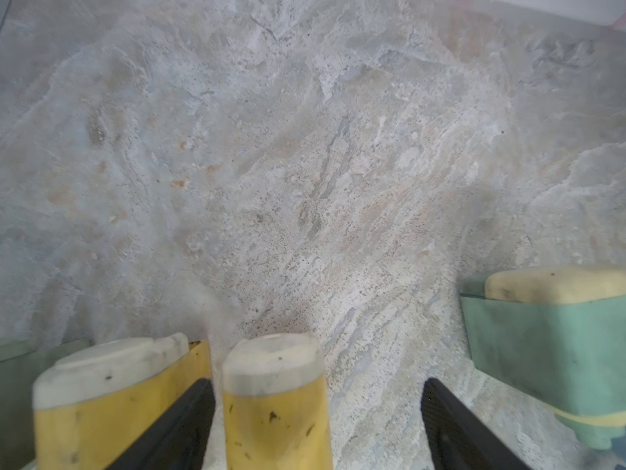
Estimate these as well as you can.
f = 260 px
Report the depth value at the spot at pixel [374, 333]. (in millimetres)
190mm.

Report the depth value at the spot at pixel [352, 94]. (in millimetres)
219mm.

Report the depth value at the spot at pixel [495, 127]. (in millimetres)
224mm.

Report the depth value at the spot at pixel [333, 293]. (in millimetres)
193mm.

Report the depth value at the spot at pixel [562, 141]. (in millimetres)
227mm.

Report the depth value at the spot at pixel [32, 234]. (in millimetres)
186mm.

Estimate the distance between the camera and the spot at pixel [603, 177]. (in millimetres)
225mm.

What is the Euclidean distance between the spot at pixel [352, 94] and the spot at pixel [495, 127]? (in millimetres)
127mm.

